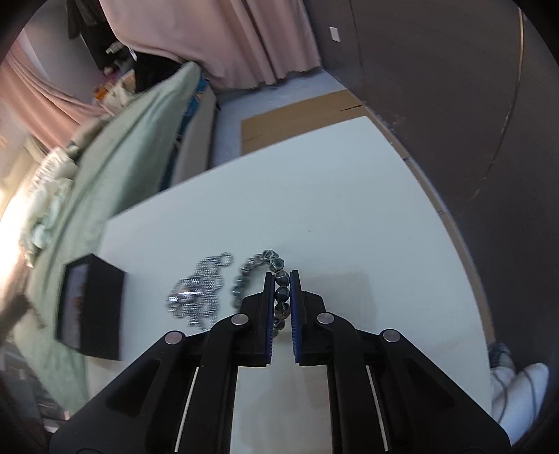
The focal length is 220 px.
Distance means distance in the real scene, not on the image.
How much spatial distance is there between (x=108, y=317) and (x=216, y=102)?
1.59 meters

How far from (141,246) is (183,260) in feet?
0.28

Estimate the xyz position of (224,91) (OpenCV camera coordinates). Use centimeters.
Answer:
(-41.6, -98.6, 134.0)

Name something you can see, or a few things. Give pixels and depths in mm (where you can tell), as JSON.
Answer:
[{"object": "white table", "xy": [349, 217], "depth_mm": 161}, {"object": "box", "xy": [87, 307]}, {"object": "dark beaded bracelet", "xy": [276, 267]}, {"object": "silver chain", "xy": [195, 290]}]

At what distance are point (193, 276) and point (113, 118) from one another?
1.73 metres

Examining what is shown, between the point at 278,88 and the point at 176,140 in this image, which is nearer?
the point at 176,140

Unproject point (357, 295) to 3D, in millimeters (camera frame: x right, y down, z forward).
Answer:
(51, 47, 130)

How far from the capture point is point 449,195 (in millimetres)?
514

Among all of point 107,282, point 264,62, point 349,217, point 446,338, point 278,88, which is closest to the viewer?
point 446,338

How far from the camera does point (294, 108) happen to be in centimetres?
109.1

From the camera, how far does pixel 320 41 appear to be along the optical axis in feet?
3.31

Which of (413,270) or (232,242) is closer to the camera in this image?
(413,270)

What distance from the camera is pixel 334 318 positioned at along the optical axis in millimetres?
73

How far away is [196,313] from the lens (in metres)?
0.16

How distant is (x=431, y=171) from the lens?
57.9cm

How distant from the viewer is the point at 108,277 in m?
0.19

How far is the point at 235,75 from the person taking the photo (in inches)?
48.19

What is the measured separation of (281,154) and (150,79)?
1.34 meters
